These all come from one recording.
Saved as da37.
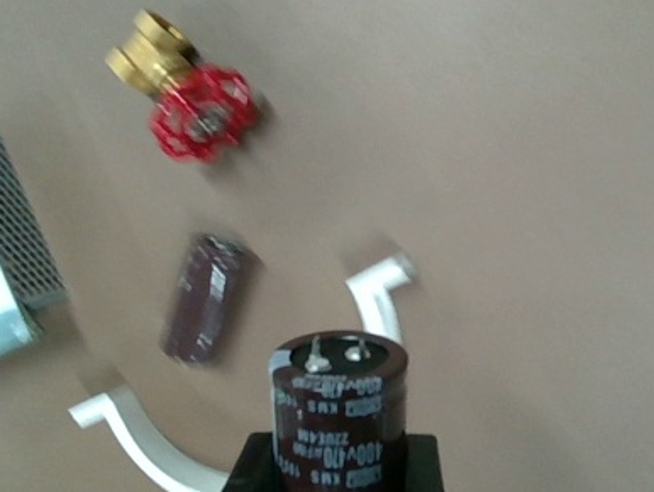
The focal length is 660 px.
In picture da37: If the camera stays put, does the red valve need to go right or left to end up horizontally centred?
right
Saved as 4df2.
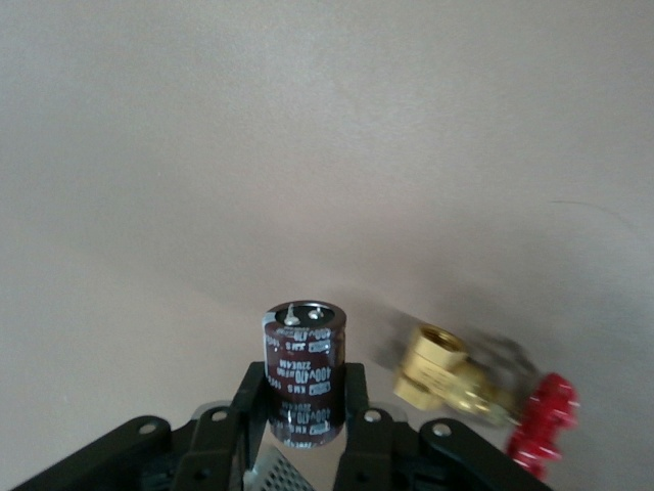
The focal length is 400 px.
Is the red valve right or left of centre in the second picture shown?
right
